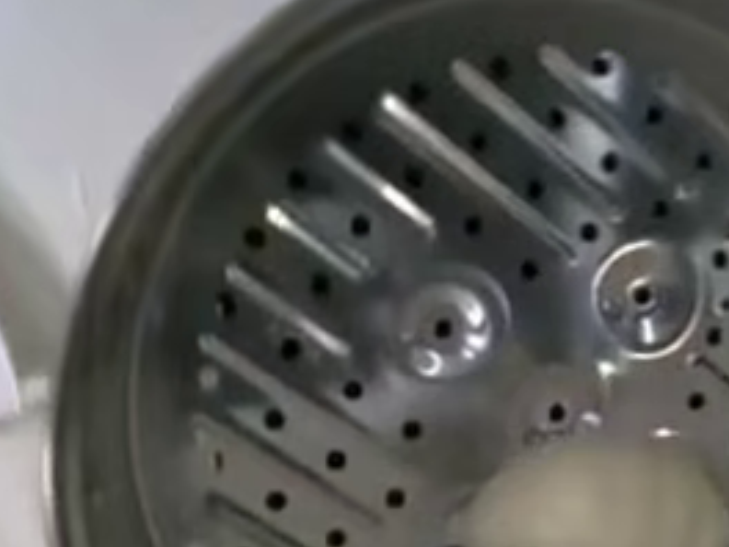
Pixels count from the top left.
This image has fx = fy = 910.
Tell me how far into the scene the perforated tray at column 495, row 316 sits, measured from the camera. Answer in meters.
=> about 0.300 meters
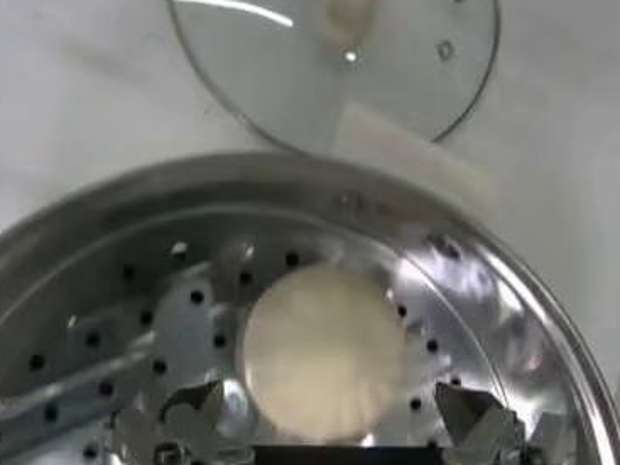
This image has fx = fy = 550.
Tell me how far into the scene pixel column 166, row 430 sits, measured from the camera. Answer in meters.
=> about 0.157 meters
